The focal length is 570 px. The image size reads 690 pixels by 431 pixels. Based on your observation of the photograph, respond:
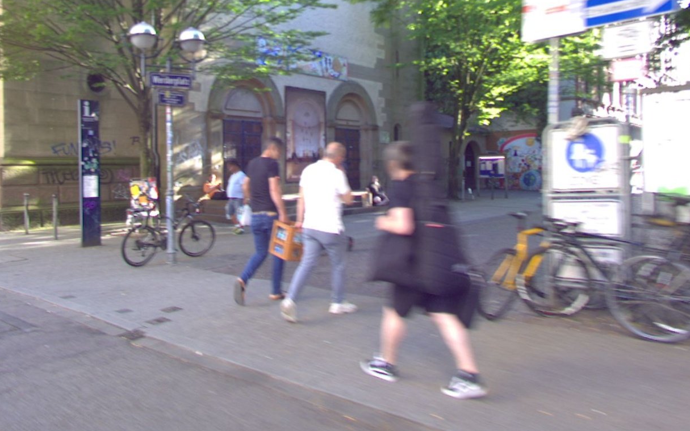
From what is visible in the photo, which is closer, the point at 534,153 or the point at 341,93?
the point at 341,93

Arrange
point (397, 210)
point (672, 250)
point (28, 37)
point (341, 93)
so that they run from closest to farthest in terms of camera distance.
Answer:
point (397, 210) < point (672, 250) < point (28, 37) < point (341, 93)

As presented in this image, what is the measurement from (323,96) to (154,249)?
1325 centimetres

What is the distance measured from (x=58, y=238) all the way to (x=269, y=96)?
30.8 feet

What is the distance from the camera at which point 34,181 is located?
44.6ft

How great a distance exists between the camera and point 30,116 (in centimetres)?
1354

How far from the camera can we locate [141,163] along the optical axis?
1597cm

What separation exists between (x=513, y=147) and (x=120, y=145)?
82.2ft

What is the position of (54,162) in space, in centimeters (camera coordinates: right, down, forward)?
(-750, -132, 1400)

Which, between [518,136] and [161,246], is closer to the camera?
[161,246]

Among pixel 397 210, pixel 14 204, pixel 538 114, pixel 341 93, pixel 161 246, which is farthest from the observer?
pixel 538 114

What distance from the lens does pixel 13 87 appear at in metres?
13.1

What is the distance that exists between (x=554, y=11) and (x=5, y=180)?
12.7 meters

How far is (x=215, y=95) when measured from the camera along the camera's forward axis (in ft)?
55.4

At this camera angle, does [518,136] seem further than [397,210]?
Yes

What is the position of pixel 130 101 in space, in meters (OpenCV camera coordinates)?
(-5.00, -2.58, 12.73)

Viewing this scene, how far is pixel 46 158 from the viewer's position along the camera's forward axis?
1385 cm

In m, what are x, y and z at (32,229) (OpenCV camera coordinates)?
(-7.24, 0.33, 12.65)

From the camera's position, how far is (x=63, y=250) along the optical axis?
9.74 m

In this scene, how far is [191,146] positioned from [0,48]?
5.96 metres

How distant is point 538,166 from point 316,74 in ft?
58.9

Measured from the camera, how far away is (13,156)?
1324 cm

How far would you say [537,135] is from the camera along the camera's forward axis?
32893 millimetres
